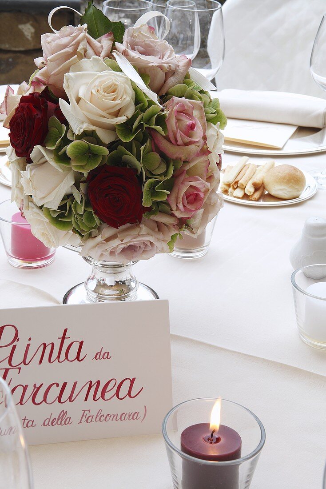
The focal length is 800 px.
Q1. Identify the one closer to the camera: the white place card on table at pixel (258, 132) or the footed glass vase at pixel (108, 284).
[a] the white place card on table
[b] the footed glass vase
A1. b

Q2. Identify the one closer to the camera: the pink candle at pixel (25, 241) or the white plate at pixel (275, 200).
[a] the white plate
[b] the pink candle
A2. b

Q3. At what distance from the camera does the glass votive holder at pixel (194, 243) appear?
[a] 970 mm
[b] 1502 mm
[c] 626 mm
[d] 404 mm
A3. a

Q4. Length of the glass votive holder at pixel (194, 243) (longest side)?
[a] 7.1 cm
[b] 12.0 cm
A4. a

